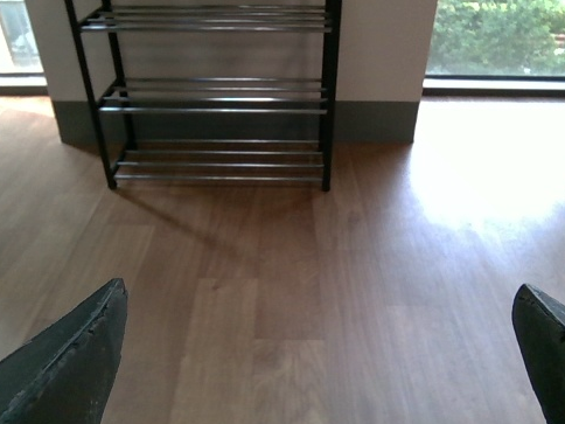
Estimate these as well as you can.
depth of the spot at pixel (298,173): 111 cm
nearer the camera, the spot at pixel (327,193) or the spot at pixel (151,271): The spot at pixel (151,271)
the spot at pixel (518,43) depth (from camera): 148 cm
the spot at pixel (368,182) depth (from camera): 108 cm
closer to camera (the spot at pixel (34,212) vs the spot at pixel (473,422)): The spot at pixel (473,422)
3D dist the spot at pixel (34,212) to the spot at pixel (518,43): 149 cm
